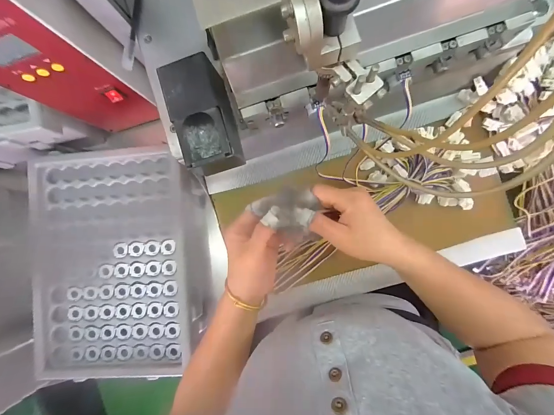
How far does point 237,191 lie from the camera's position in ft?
1.435

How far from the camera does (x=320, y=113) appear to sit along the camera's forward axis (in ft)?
0.881

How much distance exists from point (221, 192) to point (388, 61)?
11.64 inches

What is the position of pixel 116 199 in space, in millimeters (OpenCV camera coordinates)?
(-292, -15, 467)

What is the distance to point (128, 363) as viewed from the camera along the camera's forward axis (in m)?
0.451

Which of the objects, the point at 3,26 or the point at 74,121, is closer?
the point at 3,26

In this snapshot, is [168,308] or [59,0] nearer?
[59,0]

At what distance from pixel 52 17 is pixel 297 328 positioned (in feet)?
1.355

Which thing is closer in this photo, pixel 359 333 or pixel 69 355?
pixel 359 333

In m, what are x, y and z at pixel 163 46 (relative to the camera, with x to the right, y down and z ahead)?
(-0.151, -0.214, 0.342)

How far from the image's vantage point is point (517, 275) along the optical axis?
0.451m

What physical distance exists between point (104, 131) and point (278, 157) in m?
0.354

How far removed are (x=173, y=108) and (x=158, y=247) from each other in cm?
27.2

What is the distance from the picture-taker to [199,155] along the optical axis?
31.1cm

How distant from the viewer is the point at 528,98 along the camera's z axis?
0.342 m

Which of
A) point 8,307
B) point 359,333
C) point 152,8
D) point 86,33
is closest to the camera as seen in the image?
point 359,333

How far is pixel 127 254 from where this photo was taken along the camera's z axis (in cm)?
45.5

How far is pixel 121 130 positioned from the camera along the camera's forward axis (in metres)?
0.506

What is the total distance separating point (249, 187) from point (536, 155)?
42.6 cm

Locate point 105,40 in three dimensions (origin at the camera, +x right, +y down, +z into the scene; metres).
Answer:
(-0.218, -0.212, 0.326)

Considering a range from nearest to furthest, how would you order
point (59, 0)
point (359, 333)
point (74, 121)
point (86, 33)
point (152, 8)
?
1. point (359, 333)
2. point (59, 0)
3. point (86, 33)
4. point (152, 8)
5. point (74, 121)

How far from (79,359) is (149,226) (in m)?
0.263

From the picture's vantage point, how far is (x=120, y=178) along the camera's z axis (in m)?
0.465
